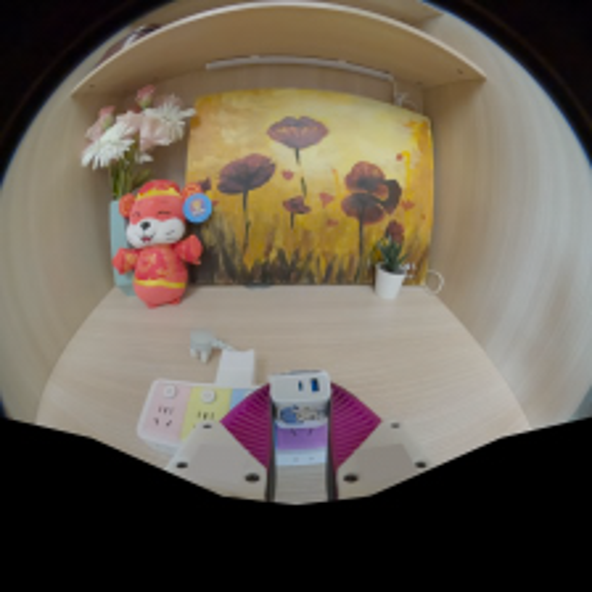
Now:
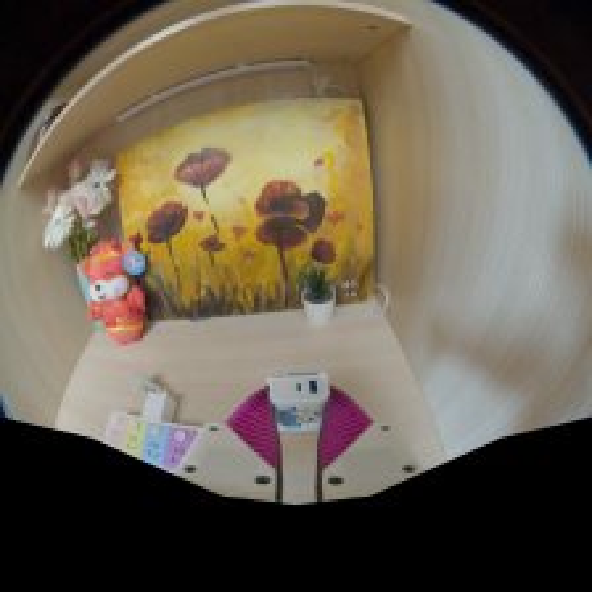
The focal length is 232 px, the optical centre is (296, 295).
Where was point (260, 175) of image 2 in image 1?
[352, 154]
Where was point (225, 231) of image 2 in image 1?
[313, 195]
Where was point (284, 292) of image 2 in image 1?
[356, 265]
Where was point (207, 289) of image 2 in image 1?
[278, 252]
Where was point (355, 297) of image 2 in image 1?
[412, 278]
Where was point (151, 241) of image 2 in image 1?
[222, 191]
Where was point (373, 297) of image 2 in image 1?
[424, 281]
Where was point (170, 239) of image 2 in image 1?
[248, 192]
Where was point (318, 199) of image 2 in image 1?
[396, 186]
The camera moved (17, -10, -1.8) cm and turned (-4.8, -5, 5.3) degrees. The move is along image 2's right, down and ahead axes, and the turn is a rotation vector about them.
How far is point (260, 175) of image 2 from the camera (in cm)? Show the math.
Same point in image 1: (352, 154)
Lens distortion: too large to triangulate
Estimated depth ~ 34.8 cm
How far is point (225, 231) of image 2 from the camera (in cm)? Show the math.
Same point in image 1: (313, 195)
Lens distortion: too large to triangulate
Estimated depth ~ 38.6 cm
